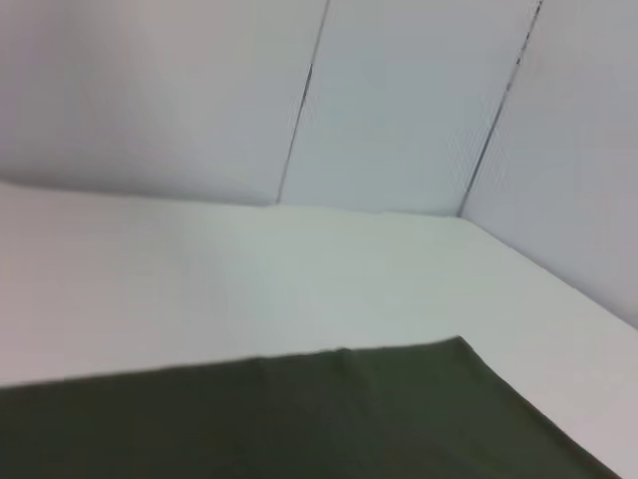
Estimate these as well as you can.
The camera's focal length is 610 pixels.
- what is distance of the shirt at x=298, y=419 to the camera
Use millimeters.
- The shirt at x=298, y=419 sits about 462mm away.
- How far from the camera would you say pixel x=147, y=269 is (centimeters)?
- Its depth is about 61.4cm.
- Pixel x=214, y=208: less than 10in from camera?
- nope
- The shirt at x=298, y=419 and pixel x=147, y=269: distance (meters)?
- Approximately 0.243m.
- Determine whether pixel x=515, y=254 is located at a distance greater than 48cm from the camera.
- yep
